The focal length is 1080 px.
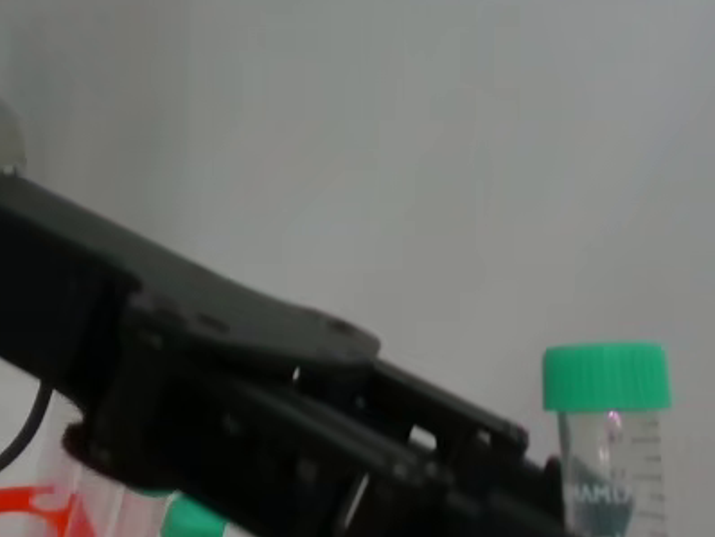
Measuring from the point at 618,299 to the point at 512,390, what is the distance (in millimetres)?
80

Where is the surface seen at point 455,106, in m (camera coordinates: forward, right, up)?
(0.566, 0.051, 0.085)

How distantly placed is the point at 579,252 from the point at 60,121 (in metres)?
0.591

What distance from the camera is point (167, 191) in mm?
800

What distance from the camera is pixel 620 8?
1.587 ft

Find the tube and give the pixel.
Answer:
[609,466]

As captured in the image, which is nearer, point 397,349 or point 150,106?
point 397,349

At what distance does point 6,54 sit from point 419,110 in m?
0.605

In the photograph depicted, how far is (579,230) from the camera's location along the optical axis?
0.501 m

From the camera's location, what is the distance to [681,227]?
1.501ft

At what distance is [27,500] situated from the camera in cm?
51.0

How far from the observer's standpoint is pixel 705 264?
1.475 feet

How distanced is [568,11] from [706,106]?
92mm

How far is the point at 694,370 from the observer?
1.495ft

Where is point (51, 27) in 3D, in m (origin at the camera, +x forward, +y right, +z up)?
(0.976, -0.276, 0.217)

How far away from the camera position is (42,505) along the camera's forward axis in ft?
1.588

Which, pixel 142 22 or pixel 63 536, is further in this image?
pixel 142 22

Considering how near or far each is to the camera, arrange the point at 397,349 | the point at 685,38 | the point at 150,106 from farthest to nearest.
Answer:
the point at 150,106 → the point at 397,349 → the point at 685,38
